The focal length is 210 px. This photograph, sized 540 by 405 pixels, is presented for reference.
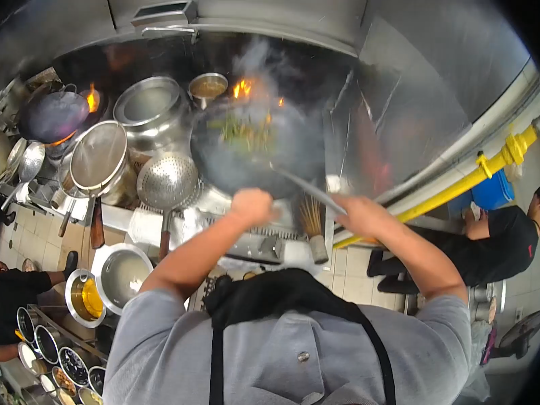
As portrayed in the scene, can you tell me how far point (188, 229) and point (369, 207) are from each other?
48.7cm

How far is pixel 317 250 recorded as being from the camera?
24.91 inches

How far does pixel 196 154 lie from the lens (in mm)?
596

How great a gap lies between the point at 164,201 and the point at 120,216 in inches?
7.34

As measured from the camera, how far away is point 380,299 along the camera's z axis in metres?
1.412

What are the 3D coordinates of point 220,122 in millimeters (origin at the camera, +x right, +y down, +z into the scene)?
(-165, -273, 658)

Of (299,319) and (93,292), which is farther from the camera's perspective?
(93,292)

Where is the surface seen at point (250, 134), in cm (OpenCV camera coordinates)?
(-6.9, -24.9, 72.9)

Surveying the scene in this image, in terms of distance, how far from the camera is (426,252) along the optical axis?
0.285 metres

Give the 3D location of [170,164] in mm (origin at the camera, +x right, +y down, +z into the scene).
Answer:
(-379, -149, 726)

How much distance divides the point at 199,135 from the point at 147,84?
1.472 feet

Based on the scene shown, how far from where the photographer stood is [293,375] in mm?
142

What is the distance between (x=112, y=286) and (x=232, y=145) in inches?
29.33

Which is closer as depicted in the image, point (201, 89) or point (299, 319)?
point (299, 319)

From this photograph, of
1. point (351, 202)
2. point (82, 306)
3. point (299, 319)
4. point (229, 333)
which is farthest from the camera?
point (82, 306)

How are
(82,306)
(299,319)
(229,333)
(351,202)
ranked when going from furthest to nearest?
(82,306)
(351,202)
(299,319)
(229,333)

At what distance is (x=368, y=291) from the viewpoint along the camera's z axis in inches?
55.16

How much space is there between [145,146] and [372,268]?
1718 mm

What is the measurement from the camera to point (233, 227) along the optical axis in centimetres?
40.7

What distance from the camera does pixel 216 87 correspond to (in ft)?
2.775

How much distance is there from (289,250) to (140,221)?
0.507 metres

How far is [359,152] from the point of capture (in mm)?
655
